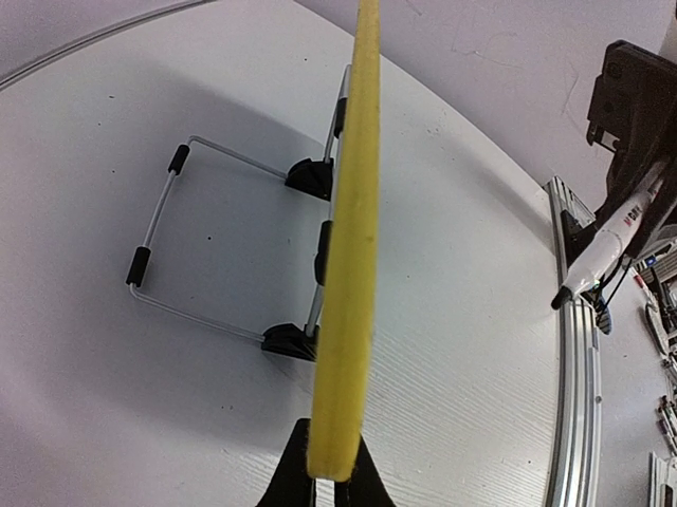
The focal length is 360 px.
Operator: which one closer to camera, pixel x=111, y=386 or pixel x=464, y=81?
Robot: Pixel x=111, y=386.
Operator: which one closer to camera, pixel x=81, y=476 or pixel x=273, y=487?
Robot: Pixel x=273, y=487.
Operator: which one closer to camera, pixel x=488, y=210 or pixel x=275, y=338?
Robot: Pixel x=275, y=338.
Operator: What depth does the camera see pixel x=114, y=148 at?
Robot: 26.4 cm.
